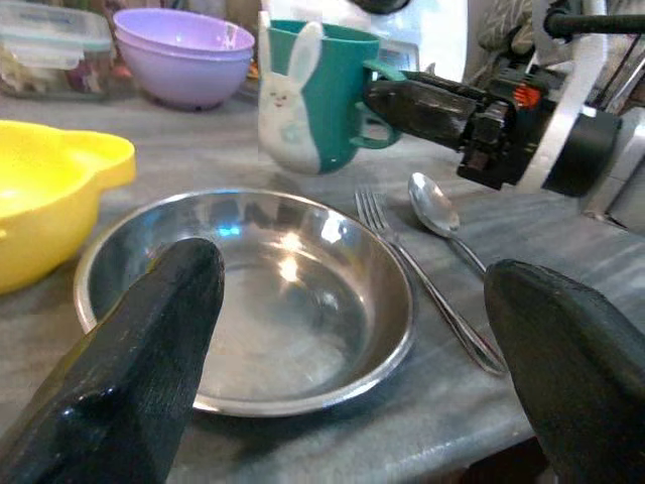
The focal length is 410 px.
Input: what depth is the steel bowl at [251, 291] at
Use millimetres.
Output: approximately 229 mm
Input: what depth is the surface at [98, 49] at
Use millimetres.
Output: approximately 396 mm
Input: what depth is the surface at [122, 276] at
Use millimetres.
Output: approximately 197 mm
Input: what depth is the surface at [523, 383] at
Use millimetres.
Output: approximately 84 mm
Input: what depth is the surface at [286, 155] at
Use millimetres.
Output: approximately 284 mm
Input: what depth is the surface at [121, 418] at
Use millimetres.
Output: approximately 56 mm
